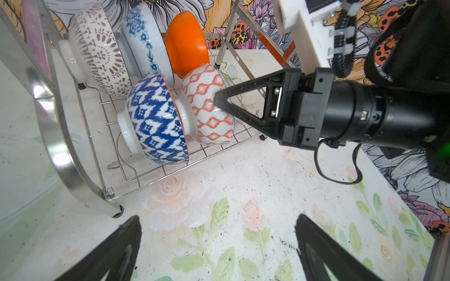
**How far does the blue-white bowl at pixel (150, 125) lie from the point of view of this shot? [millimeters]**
From the viewpoint of this photo, the blue-white bowl at pixel (150, 125) is 155 millimeters away.

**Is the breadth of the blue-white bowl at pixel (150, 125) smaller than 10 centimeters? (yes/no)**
Yes

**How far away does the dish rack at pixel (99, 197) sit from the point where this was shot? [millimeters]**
Relative to the camera, the dish rack at pixel (99, 197) sits at a depth of 149 millimeters.

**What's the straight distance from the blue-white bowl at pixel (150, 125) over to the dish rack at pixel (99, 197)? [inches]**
A straight line from the blue-white bowl at pixel (150, 125) to the dish rack at pixel (99, 197) would be 3.1 inches long.

